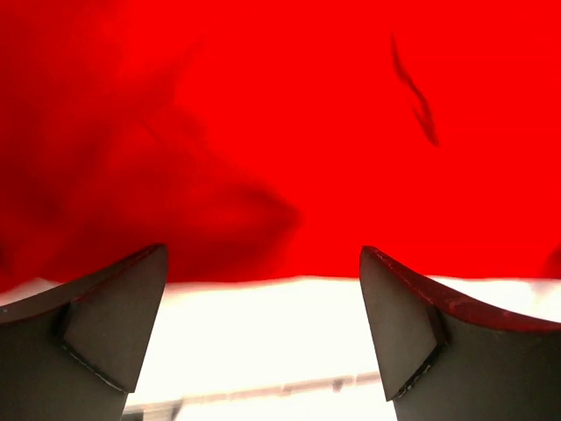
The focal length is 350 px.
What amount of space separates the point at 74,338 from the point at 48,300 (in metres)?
0.012

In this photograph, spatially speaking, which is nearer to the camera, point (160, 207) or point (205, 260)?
point (160, 207)

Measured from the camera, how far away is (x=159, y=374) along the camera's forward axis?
22.1 centimetres

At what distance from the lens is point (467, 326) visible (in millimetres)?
65

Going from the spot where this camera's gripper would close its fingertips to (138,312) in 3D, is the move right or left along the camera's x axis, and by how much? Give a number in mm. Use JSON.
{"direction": "left", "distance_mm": 42}

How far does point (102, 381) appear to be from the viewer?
0.315 ft

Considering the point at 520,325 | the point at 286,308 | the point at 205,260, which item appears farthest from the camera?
the point at 286,308

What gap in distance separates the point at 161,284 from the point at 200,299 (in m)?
0.056

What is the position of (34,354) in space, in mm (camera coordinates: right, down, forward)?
(-49, 29, 69)

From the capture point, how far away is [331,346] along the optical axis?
29.4 cm

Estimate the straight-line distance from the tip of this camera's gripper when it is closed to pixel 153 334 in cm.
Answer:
9.6

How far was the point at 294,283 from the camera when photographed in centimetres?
22.2

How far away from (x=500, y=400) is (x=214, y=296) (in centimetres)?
15.8

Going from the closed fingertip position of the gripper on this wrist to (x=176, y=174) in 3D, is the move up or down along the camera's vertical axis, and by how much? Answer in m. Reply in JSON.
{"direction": "up", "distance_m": 0.035}

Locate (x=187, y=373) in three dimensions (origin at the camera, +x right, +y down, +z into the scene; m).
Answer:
(-0.059, 0.108, 0.232)

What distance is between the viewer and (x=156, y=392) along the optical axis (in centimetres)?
23.1

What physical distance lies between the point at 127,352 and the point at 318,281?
0.469ft

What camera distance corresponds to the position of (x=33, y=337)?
0.069 meters

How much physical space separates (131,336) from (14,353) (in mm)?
52

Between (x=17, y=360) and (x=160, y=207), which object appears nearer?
(x=17, y=360)

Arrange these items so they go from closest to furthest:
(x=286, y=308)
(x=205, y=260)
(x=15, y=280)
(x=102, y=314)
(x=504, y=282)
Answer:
1. (x=102, y=314)
2. (x=15, y=280)
3. (x=205, y=260)
4. (x=286, y=308)
5. (x=504, y=282)

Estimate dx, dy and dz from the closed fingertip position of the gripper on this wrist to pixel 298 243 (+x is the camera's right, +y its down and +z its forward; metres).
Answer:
(0.020, 0.001, 0.058)

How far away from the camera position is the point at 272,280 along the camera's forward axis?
0.693ft

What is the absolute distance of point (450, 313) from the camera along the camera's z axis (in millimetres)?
75

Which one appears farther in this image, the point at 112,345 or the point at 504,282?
the point at 504,282

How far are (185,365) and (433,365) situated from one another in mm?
187

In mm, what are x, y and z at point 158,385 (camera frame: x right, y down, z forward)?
(-77, 114, 227)
